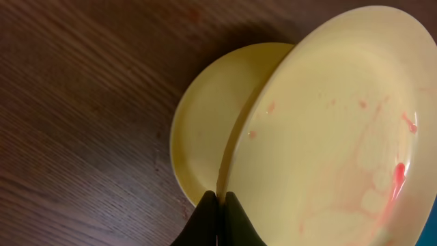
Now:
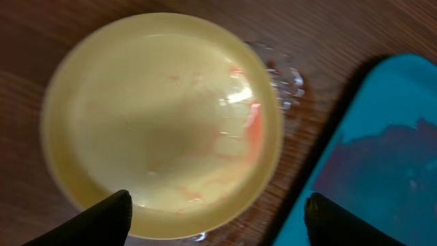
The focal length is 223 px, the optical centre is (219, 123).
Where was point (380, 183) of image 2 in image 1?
hidden
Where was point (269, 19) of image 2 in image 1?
hidden
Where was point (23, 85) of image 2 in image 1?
[150, 78]
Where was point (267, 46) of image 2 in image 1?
hidden
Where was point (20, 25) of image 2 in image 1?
[163, 30]
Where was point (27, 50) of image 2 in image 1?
[162, 50]
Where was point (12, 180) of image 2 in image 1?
[116, 156]
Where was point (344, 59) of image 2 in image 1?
hidden
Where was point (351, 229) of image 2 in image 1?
on the gripper
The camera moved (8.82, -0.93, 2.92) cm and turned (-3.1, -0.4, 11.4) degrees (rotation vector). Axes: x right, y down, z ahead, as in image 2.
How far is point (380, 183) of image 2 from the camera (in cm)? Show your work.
Same point in image 1: hidden, so can't triangulate
Estimated depth ≈ 25.2 cm
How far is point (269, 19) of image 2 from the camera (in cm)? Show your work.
Same point in image 1: hidden, so can't triangulate
Estimated depth ≈ 20.0 cm
